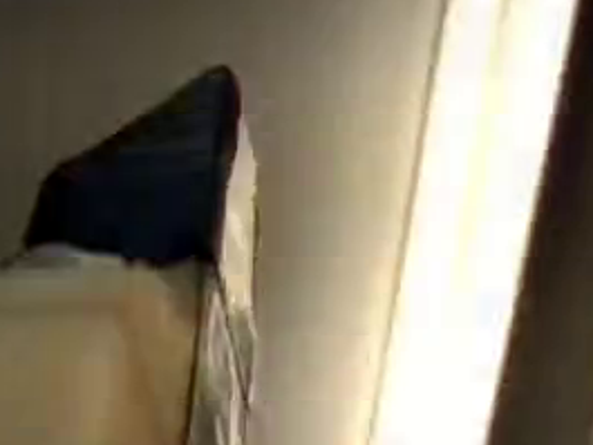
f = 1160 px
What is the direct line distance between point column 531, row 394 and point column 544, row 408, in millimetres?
Roughly 7 mm in a straight line.
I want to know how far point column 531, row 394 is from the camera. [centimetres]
That's 40.0 cm.
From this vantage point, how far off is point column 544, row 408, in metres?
Approximately 0.399 m.
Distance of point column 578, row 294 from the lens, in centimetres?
38.1 cm, roughly.
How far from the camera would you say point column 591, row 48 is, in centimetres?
Point column 591, row 48 sits about 35.4 cm away.
